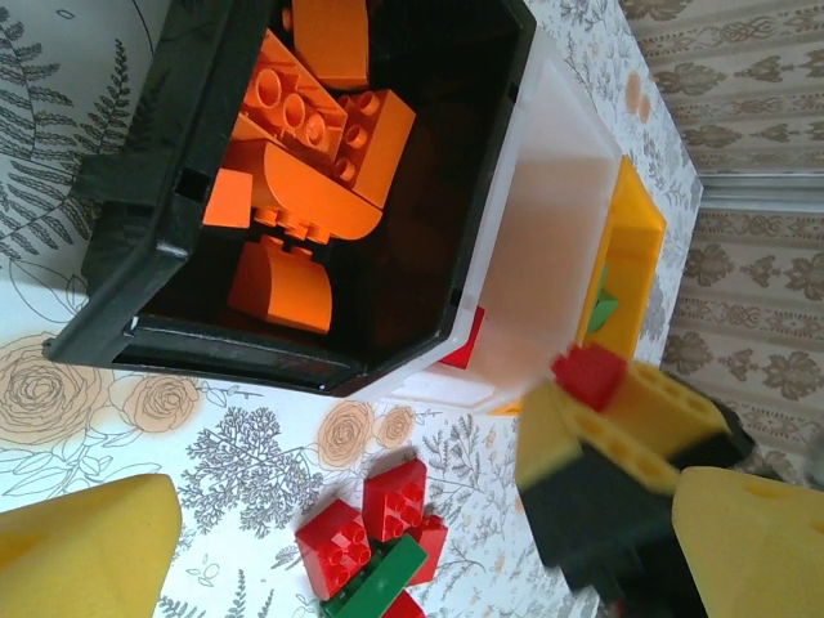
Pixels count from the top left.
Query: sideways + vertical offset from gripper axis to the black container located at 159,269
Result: Left: 6.4 cm, then up: 2.8 cm
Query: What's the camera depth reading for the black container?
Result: About 12.0 cm
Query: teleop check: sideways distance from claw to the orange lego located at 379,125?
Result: Left: 1.8 cm
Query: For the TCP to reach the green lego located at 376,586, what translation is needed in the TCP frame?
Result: Left: 2.5 cm, then down: 19.3 cm, then forward: 11.7 cm
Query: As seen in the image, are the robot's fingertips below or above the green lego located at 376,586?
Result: Above
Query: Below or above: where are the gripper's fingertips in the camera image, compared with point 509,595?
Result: Above
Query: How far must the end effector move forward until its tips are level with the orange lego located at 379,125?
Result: About 15.6 cm
